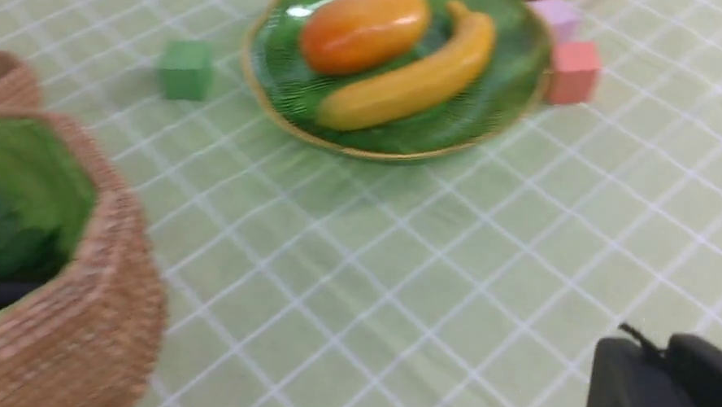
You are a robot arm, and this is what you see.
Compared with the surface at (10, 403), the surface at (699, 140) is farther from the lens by 9.4 inches.
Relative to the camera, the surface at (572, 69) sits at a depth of 23.2 inches.
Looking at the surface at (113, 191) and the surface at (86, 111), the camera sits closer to the surface at (113, 191).
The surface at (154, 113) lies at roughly 24.1 inches from the camera.
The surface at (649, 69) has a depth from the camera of 25.4 inches.
